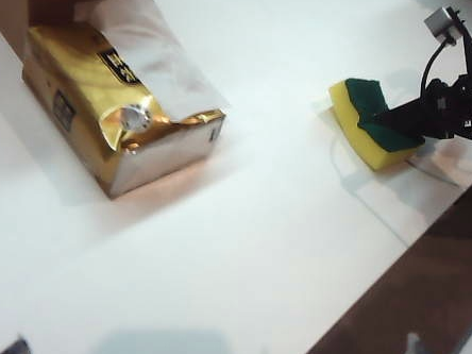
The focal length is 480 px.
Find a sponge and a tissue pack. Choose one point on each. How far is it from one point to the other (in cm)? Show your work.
Sponge: at (381, 147), depth ≈ 48.5 cm
Tissue pack: at (112, 120), depth ≈ 34.2 cm
Gap across the image ≈ 22.6 cm
Depth gap = 48.5 - 34.2 = 14.3 cm
Total distance = √(gap across the image² + depth gap²) = √(22.6² + 14.3²) = 26.7 cm
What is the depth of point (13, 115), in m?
0.382
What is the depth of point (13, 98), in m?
0.392
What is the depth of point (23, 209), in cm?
33.9
